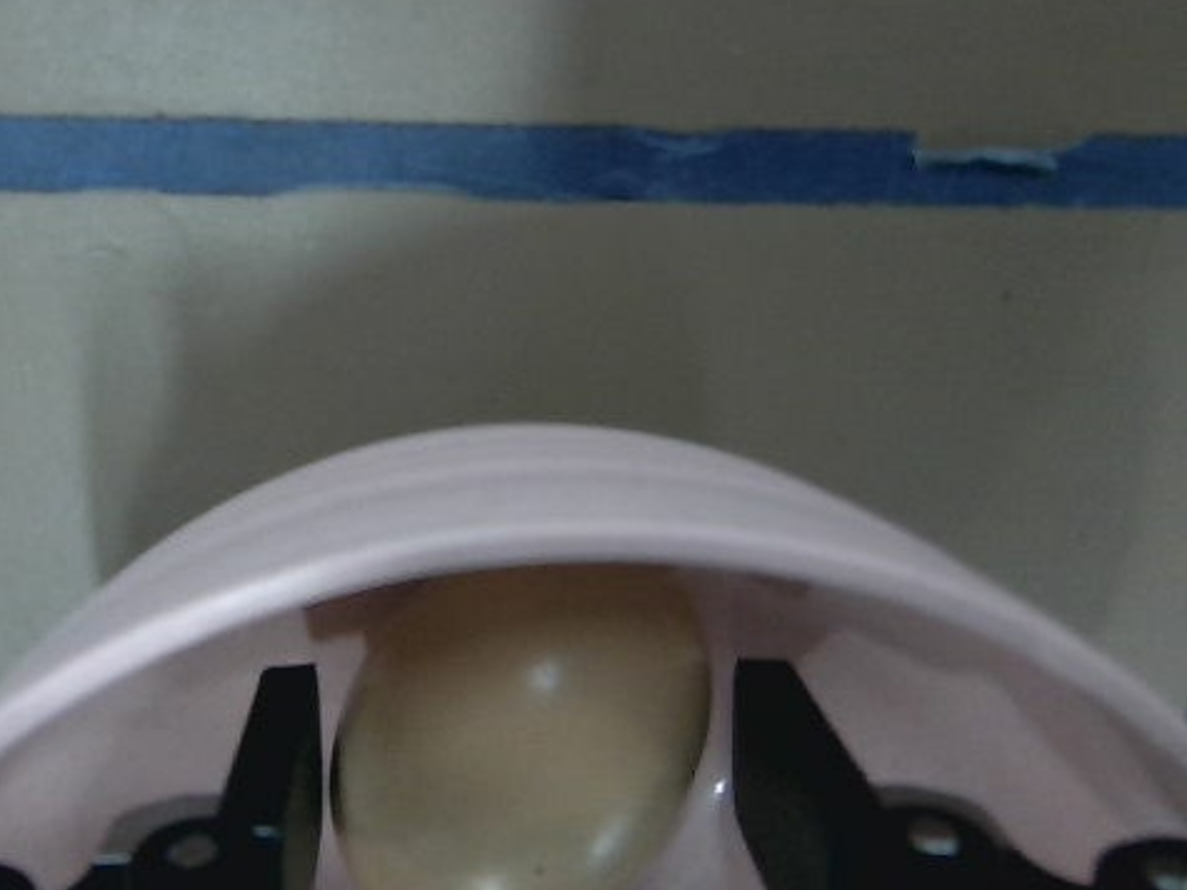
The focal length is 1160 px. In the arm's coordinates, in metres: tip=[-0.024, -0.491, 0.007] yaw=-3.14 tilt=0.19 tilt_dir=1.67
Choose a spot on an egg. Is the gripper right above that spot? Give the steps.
Egg: pixel (531, 703)
Spot straight below the gripper: (524, 730)
Error right in the image: about -0.001 m
Error up in the image: about 0.022 m
Image right, in the arm's axes = (cos(yaw), sin(yaw)) = (cos(-3.14), sin(-3.14)) = (-1.000, -0.002)
Image up, in the arm's axes = (-sin(yaw), cos(yaw)) = (0.002, -1.000)
Move = error right * image right + error up * image up = -0.001 * (-1.000, -0.002) + 0.022 * (0.002, -1.000) = (0.001, -0.022) m
Goal = tip + move = (-0.024, -0.491) + (0.001, -0.022) = (-0.023, -0.513) m
Distance to move = sqrt(0.001^2 + (-0.022)^2) = 0.022 m
Lined up (within 0.02 m)? 0.022 >= 0.02, so no
